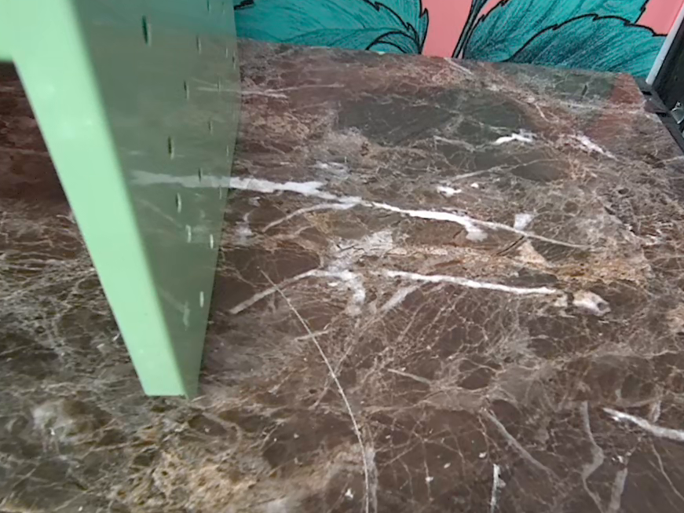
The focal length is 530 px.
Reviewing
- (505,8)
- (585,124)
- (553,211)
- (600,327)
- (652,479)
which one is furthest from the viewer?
(505,8)

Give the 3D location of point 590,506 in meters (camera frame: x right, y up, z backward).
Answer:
(0.087, -0.081, -0.166)

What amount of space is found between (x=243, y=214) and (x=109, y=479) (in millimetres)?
127

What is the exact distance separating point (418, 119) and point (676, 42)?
0.24 meters

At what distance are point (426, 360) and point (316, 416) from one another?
0.162ft

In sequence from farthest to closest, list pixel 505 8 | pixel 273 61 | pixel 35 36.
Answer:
pixel 505 8, pixel 273 61, pixel 35 36

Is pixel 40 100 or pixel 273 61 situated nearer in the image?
pixel 40 100

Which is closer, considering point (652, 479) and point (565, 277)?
point (652, 479)

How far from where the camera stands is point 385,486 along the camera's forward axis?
0.560 feet

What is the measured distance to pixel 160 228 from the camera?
0.506 feet

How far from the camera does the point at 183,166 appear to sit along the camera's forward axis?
0.593ft

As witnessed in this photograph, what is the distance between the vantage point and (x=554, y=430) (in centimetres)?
18.6

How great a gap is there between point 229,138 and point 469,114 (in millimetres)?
153

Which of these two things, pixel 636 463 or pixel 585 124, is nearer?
pixel 636 463

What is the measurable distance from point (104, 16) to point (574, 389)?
18.6 cm

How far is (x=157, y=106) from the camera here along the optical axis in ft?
0.50

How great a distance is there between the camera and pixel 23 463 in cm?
17.6

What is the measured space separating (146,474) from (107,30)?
0.401 feet

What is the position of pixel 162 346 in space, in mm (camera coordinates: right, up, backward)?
(-51, -26, -161)

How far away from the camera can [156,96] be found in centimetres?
15.3

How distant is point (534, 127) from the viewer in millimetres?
334

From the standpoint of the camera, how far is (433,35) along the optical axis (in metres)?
0.42

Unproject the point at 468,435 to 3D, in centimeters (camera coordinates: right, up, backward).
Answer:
(4.7, -6.2, -18.4)
